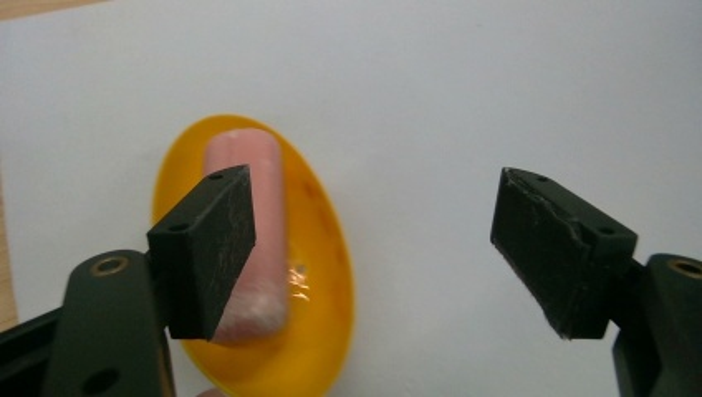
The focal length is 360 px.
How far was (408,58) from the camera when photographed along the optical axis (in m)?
0.283

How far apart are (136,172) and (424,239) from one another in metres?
0.172

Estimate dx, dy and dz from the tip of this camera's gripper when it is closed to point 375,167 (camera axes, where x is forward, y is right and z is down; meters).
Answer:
(0.124, 0.011, -0.015)

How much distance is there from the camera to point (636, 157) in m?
0.264

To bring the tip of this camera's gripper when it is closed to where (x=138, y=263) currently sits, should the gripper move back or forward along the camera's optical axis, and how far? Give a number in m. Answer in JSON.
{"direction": "back", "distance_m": 0.036}

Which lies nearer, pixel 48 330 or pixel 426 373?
pixel 48 330

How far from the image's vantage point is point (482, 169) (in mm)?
242

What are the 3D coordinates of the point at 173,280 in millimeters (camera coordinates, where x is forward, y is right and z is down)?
(74, -37, 17)

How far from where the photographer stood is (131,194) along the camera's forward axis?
0.200 m

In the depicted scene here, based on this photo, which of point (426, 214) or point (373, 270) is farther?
point (426, 214)

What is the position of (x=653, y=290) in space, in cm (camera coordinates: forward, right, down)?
(6.4, 5.4, 1.7)

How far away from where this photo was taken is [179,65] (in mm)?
248

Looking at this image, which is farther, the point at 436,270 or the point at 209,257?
the point at 436,270

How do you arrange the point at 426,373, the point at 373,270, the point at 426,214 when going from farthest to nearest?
the point at 426,214, the point at 373,270, the point at 426,373

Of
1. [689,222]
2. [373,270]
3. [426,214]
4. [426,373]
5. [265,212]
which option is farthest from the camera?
[689,222]

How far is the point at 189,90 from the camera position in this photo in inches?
9.44

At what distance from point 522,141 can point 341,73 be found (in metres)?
0.140

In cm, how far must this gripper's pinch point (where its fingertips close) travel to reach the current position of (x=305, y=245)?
8.0

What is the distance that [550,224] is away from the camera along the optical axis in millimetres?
83

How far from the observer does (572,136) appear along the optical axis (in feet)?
0.874

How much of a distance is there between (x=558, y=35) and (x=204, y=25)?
30.5 centimetres

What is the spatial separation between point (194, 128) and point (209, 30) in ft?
0.473

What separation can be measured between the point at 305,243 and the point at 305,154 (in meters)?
0.073

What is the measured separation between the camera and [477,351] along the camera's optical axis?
187mm

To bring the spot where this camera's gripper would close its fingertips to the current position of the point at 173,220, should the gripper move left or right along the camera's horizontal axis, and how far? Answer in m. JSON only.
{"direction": "left", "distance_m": 0.042}

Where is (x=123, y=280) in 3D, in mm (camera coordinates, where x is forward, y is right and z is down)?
(67, -43, 15)

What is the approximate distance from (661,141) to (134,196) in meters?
0.371
